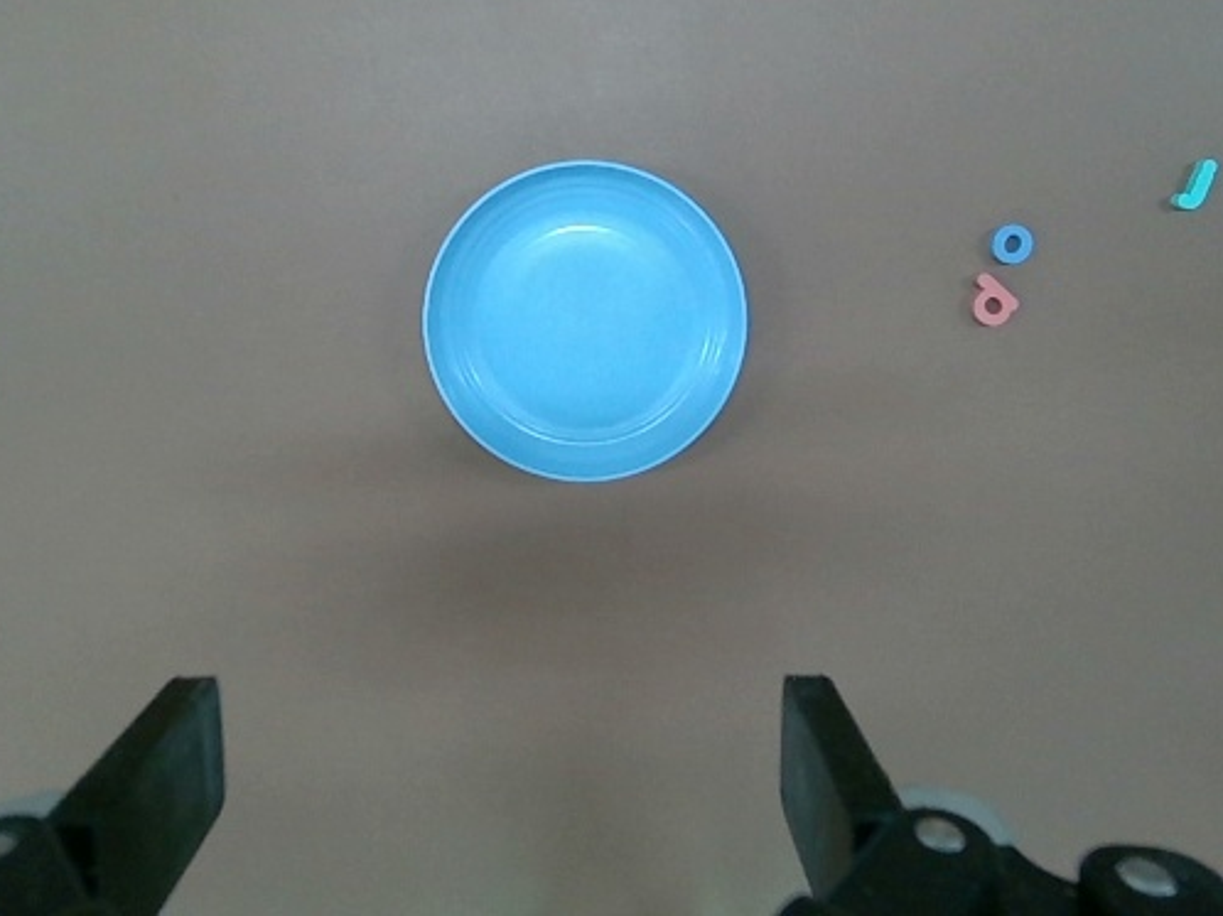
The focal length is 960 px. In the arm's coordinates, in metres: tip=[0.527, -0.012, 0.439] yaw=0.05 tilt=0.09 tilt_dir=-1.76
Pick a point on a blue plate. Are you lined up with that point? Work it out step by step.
Blue plate: pixel (585, 320)
Spot straight below the gripper: (564, 312)
Gap right in the image ≈ 0.013 m
Gap up in the image ≈ -0.005 m
Image right, in the arm's axes = (cos(yaw), sin(yaw)) = (cos(0.05), sin(0.05)) = (0.999, 0.050)
Image up, in the arm's axes = (-sin(yaw), cos(yaw)) = (-0.050, 0.999)
Move = gap right × image right + gap up × image up = 0.013 × (0.999, 0.050) + (-0.005) × (-0.050, 0.999) = (0.013, -0.004) m
Goal = tip + move = (0.527, -0.012) + (0.013, -0.004) = (0.540, -0.016) m
Length of the move = √(0.013² + (-0.004)²) = 0.014 m
Lined up (within 0.02 m)? 0.014 < 0.02, so yes
